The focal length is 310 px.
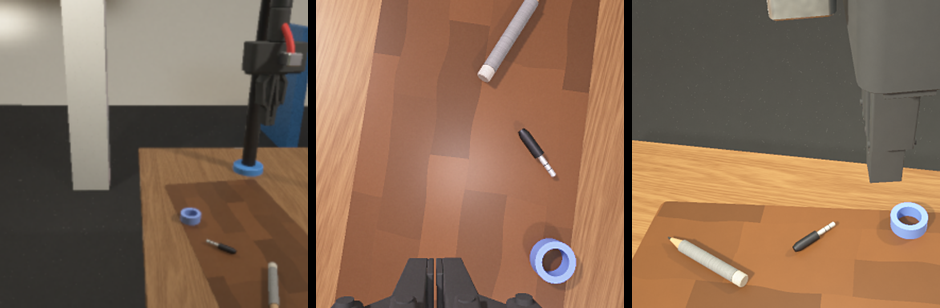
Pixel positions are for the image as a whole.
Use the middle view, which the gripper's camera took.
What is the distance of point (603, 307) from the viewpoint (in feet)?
1.258

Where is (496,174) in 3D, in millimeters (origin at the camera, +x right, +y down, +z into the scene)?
(32, 25, 378)

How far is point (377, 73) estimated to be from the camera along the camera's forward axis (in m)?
0.369

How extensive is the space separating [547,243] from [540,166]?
9.2 centimetres

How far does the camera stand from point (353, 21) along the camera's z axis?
371 mm

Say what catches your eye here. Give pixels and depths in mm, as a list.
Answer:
- plug (535, 149): 373 mm
- marker (511, 35): 376 mm

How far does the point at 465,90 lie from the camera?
381 mm

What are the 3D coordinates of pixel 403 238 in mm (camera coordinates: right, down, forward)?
(-79, 100, 358)

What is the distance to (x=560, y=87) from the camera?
39.7cm

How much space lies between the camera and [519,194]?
380mm

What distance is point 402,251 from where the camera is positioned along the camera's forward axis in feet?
1.169

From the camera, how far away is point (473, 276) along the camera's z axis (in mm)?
365
